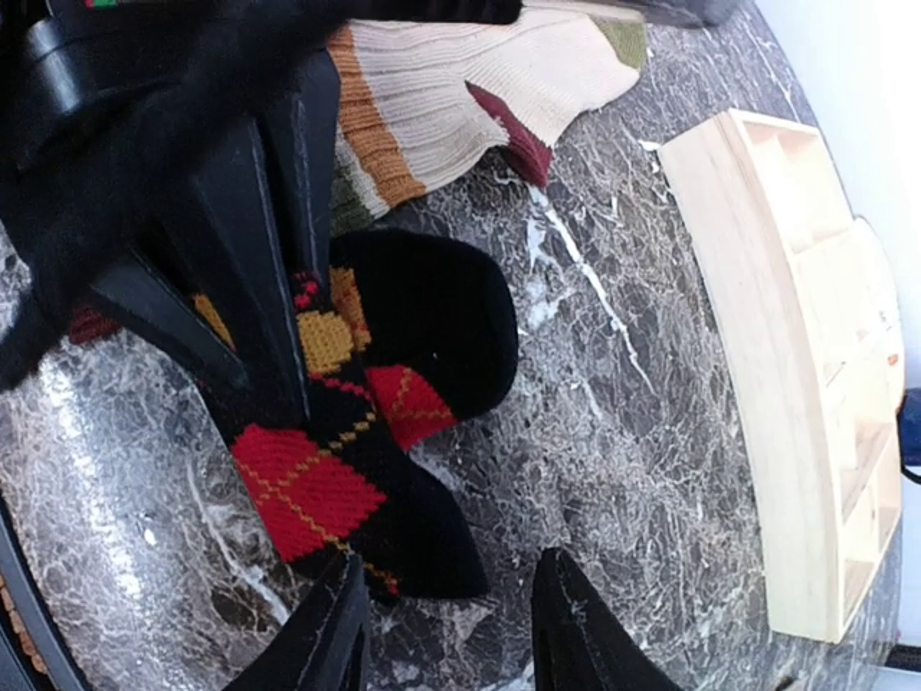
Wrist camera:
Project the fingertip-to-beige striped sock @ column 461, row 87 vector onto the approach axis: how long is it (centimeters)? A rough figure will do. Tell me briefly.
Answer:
Something like 14 cm.
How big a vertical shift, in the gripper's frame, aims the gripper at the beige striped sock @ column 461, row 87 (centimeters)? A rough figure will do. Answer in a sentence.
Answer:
Jog 10 cm up.
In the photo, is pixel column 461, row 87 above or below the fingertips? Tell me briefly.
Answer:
Pixel column 461, row 87 appears above the fingertips in the photo.
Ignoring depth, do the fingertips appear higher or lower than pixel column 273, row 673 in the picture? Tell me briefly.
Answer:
The fingertips are higher in the picture.
